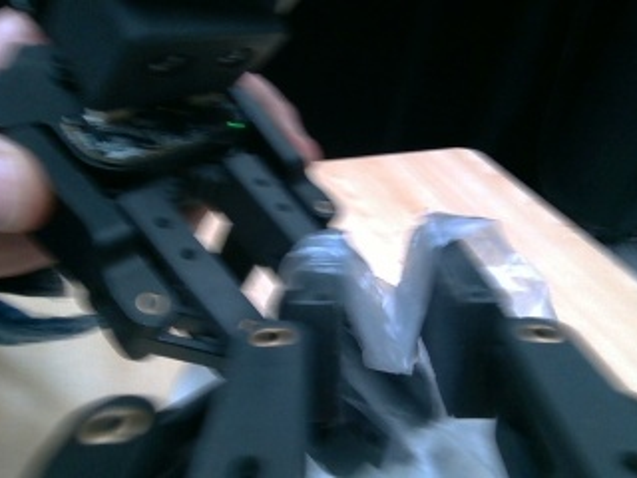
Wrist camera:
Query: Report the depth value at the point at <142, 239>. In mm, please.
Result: Its depth is about 113 mm.
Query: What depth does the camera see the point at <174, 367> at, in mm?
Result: It's about 316 mm away.
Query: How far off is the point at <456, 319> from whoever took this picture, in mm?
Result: I'd estimate 79 mm.
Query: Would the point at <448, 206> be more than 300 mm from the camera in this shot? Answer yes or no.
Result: Yes
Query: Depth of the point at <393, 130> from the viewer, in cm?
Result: About 135.7 cm from the camera.
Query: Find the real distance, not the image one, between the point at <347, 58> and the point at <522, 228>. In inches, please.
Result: Somewhere around 32.4 in.
